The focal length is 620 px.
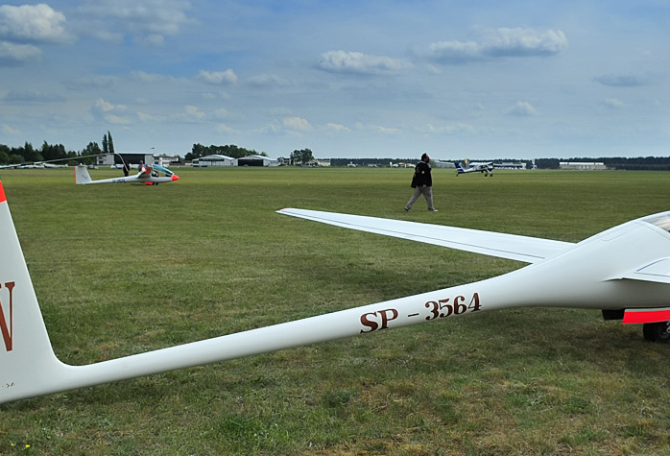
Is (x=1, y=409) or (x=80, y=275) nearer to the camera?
(x=1, y=409)

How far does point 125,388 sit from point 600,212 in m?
22.4

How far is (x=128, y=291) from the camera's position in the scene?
33.6ft

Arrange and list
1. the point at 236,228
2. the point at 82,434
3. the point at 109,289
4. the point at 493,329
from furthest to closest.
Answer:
1. the point at 236,228
2. the point at 109,289
3. the point at 493,329
4. the point at 82,434

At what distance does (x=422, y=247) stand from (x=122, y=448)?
425 inches

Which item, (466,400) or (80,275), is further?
(80,275)

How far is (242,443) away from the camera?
4768mm

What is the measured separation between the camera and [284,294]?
1002 cm

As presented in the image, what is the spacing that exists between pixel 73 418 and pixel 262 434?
1596mm

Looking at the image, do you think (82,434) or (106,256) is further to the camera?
(106,256)

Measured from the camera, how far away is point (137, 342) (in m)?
7.56

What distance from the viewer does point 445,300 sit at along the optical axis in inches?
229

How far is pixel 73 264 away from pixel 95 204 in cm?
1574

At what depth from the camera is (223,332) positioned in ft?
26.2

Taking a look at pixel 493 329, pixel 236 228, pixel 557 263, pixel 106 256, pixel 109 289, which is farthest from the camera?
pixel 236 228

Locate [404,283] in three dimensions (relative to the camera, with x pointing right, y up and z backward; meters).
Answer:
(1.23, -0.98, -10.84)

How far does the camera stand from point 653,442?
4.67 m

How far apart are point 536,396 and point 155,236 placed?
13.2 meters

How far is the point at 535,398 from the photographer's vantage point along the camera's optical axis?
556 centimetres

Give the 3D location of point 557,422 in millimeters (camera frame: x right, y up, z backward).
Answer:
(1840, -1613, -5035)

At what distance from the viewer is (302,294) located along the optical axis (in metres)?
10.0

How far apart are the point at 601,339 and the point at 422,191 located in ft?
57.0

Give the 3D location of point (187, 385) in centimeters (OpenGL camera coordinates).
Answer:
(-138, -149, -599)
